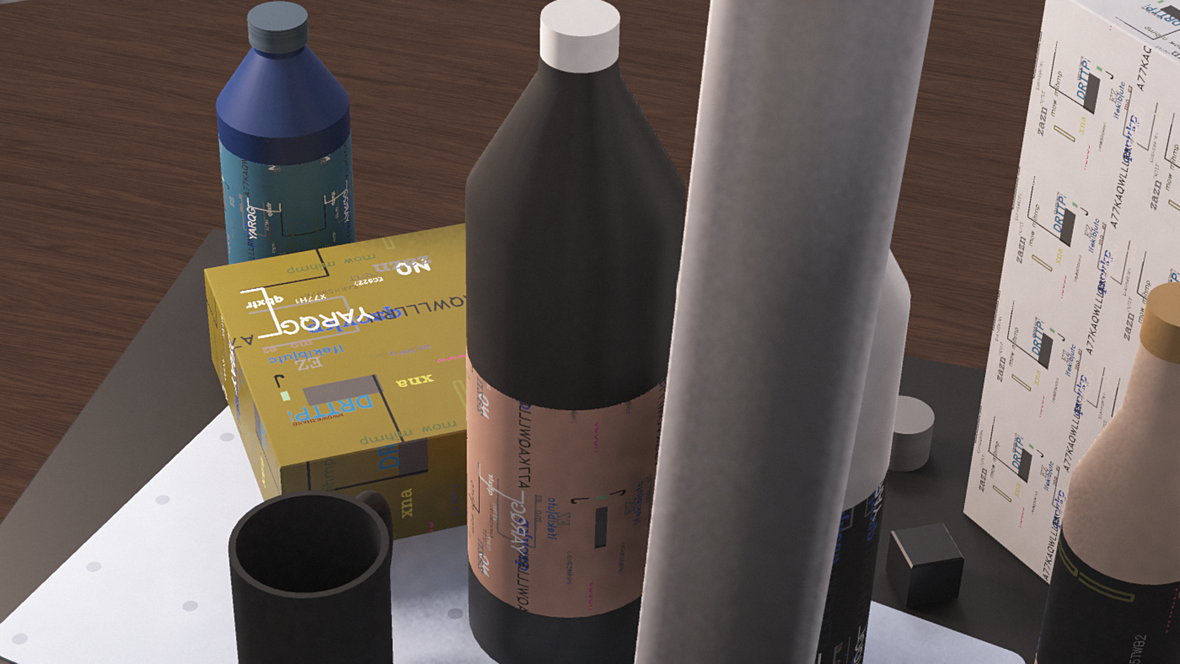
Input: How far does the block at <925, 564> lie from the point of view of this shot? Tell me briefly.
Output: That's 42.2 inches.
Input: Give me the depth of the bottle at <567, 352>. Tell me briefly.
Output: Estimated at 36.5 inches.
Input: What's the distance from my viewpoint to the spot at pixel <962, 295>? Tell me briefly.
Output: Roughly 112.8 inches from the viewpoint.
